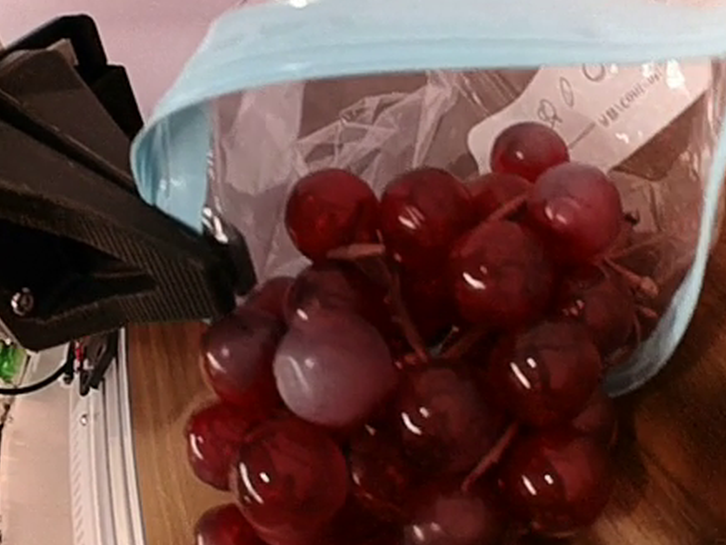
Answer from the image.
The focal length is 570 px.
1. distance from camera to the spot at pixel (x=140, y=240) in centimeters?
I'd say 9.2 cm.
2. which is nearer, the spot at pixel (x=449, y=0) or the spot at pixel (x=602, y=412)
The spot at pixel (x=449, y=0) is the nearer one.
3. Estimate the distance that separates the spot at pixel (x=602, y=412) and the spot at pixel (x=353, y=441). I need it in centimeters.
It comes to 5.4 cm.
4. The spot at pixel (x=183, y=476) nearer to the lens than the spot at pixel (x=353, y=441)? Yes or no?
No.
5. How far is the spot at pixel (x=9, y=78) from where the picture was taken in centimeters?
It's roughly 10.8 cm from the lens.
